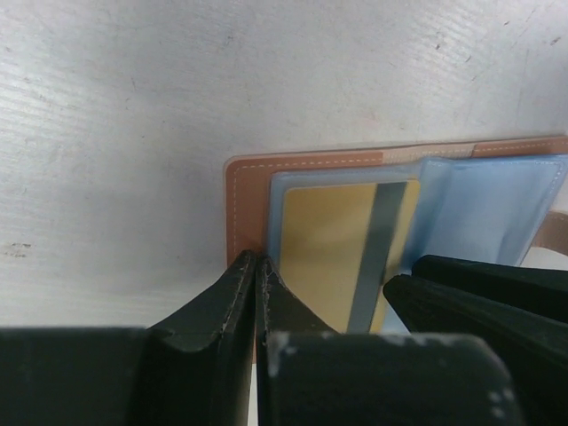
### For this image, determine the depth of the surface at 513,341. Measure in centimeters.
11.9

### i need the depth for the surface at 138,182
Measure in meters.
0.124

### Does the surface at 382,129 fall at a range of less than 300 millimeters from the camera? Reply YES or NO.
YES

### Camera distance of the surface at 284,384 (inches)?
1.2

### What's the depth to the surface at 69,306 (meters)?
0.139

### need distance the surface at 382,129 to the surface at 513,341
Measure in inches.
3.2

